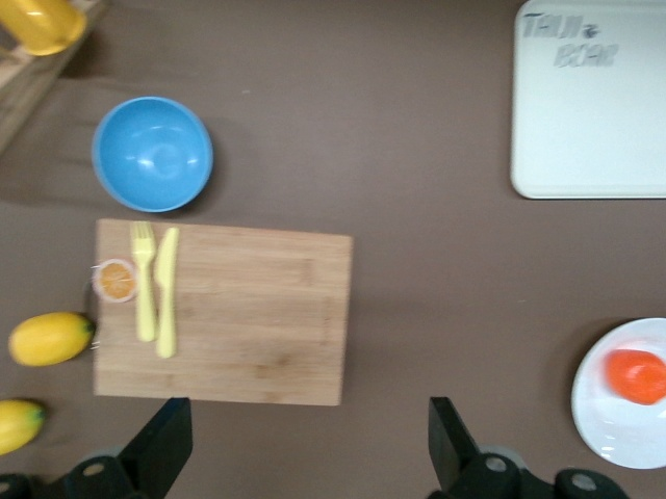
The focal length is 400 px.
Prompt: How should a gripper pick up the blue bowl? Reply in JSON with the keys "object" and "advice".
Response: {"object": "blue bowl", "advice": "Pinch the rim with one finger inside and one outside, then lift it straight up and keep it level."}

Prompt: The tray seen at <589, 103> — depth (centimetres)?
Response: 55.1 centimeters

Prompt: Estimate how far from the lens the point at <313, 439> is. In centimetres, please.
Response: 57.3 centimeters

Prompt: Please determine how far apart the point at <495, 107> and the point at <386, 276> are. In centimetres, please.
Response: 27.3 centimeters

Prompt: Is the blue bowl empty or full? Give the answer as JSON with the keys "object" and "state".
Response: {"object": "blue bowl", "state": "empty"}

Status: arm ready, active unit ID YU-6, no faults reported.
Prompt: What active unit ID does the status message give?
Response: The active unit ID is YU-6.

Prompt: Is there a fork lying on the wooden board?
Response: Yes, there is.

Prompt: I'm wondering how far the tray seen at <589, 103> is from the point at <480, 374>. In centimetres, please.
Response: 40.9 centimeters

